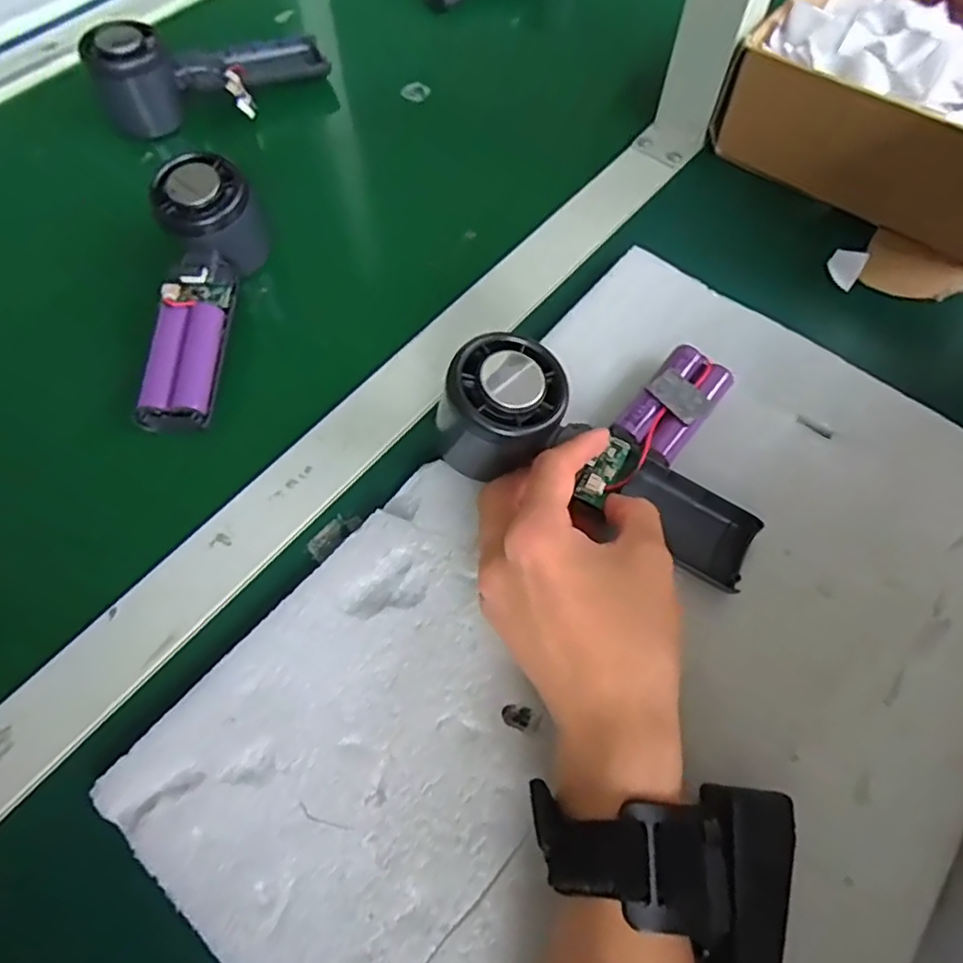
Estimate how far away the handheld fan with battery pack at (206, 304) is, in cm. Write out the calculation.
Endpoints: (213, 153), (195, 429)
Actual size: about 16.1 cm
Size in the image = sqrt((213 - 195)^2 + (429 - 153)^2) = 277 px
Focal length: about 630 px
Distance = focal length * actual size / size in the image = 630 * 16.1 / 277 = 36.6 cm
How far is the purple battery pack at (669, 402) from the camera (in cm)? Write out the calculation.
Endpoints: (711, 361), (641, 449)
Actual size: about 6.0 cm
Size in the image = sqrt((711 - 641)^2 + (449 - 361)^2) = 112 px
Distance = focal length * actual size / size in the image = 630 * 6.0 / 112 = 33.8 cm
